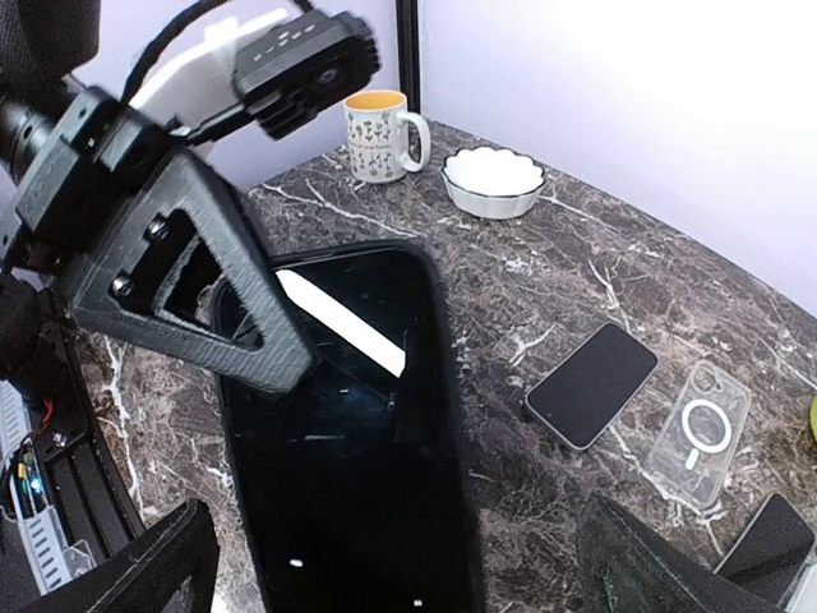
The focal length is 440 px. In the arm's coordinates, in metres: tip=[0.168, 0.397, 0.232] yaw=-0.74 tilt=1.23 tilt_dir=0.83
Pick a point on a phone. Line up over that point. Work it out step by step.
Phone: pixel (589, 390)
Going straight down, the gripper lands at: (400, 559)
Error right in the picture ≈ 0.166 m
Error up in the picture ≈ 0.172 m
Picture right, in the arm's axes = (cos(yaw), sin(yaw)) = (cos(-0.74), sin(-0.74)) = (0.738, -0.674)
Picture up, in the arm's axes = (-sin(yaw), cos(yaw)) = (0.674, 0.738)
Move = error right × picture right + error up × picture up = 0.166 × (0.738, -0.674) + 0.172 × (0.674, 0.738) = (0.238, 0.015) m
New position = tip + move = (0.168, 0.397) + (0.238, 0.015) = (0.406, 0.412) m
Length of the move = √(0.238² + 0.015²) = 0.238 m
Already lined up (within 0.02 m)? 0.238 ≥ 0.02, so no
